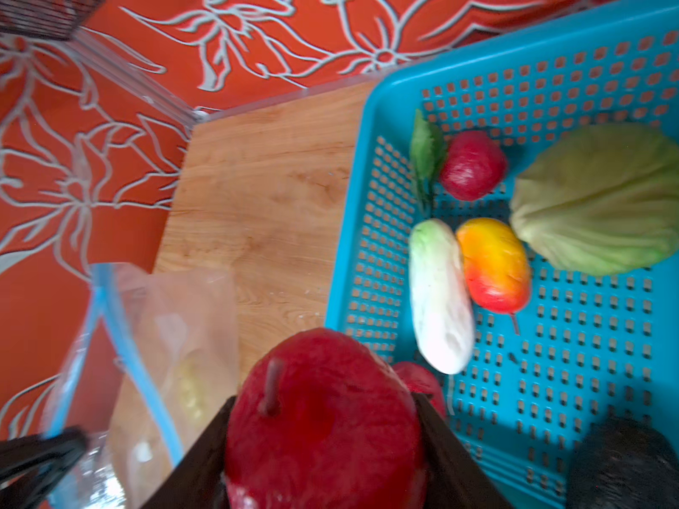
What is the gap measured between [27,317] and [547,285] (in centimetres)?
78.8

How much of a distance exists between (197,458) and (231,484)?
11mm

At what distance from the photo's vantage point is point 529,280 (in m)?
0.240

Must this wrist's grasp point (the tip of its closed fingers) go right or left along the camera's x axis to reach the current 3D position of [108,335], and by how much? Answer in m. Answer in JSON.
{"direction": "left", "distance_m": 0.131}

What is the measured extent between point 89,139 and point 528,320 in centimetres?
76.6

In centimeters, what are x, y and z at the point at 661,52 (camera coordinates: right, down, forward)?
(20.7, -12.2, 18.9)

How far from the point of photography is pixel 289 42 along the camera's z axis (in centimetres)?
42.0

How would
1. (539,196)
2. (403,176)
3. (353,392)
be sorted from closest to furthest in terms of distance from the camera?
1. (353,392)
2. (539,196)
3. (403,176)

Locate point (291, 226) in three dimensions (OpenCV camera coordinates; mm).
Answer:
(-74, -41, 432)

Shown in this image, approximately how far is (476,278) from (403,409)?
0.198 m

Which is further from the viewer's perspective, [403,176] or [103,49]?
[103,49]

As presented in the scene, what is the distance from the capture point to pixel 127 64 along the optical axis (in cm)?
54.8

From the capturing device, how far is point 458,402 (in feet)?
0.908

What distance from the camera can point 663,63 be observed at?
194mm

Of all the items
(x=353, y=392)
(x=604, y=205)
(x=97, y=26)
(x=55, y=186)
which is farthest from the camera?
(x=55, y=186)

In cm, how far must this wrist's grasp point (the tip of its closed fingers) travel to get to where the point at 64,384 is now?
17.4

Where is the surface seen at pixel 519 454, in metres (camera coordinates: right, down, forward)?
(0.147, 0.153, 0.246)

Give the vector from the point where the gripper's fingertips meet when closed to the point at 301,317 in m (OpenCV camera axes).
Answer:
(-0.047, 0.031, 0.294)

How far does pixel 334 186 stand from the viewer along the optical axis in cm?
40.7

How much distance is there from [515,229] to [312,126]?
336 mm

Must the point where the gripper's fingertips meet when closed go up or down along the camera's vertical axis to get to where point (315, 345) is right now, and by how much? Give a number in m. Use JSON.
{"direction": "up", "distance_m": 0.022}

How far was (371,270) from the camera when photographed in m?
0.270

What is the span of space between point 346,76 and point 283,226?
250 millimetres

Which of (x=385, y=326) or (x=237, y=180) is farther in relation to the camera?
(x=237, y=180)

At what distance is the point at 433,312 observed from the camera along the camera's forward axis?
0.256 metres

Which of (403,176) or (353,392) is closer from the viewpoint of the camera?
(353,392)

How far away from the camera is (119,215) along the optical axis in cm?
59.5
